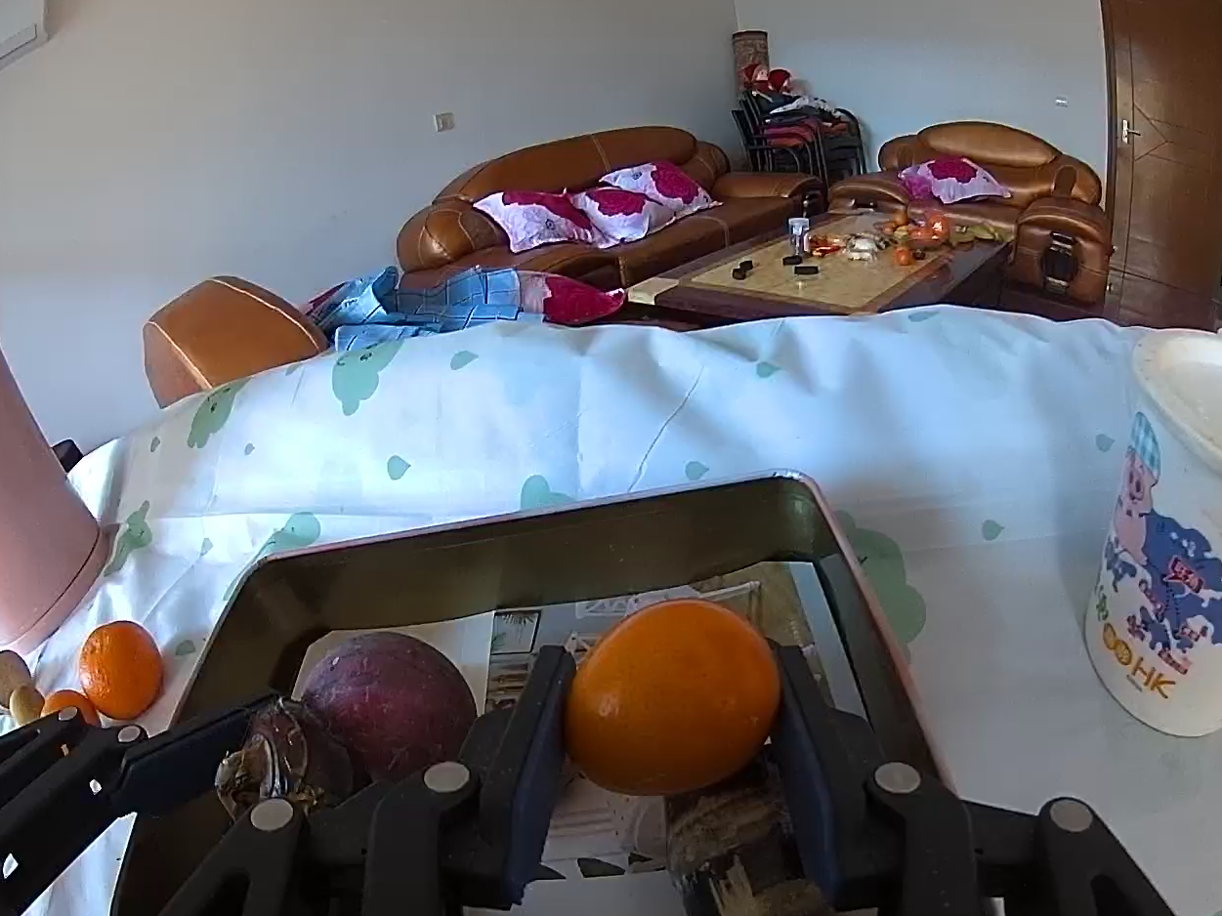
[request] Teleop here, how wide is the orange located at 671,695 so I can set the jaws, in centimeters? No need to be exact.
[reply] 4
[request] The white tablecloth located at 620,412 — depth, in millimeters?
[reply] 238
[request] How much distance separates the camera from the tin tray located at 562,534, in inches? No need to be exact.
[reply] 7
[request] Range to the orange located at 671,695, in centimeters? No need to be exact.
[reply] 10
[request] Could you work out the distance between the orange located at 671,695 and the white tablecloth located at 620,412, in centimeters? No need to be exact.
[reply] 16
